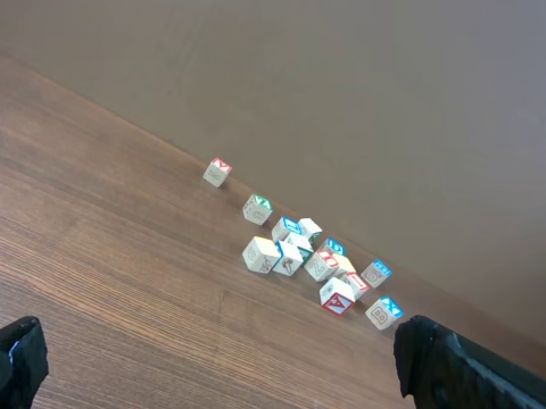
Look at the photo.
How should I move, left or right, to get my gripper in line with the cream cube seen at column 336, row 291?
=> right
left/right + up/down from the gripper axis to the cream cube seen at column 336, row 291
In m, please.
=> right 0.133 meters / down 0.220 meters
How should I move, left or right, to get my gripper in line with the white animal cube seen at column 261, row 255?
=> right
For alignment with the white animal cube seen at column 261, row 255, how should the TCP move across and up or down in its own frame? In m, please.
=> right 0.041 meters / down 0.173 meters
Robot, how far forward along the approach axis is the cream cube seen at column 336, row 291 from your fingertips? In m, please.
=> 0.287 meters
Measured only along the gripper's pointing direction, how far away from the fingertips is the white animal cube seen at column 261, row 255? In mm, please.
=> 296 millimeters
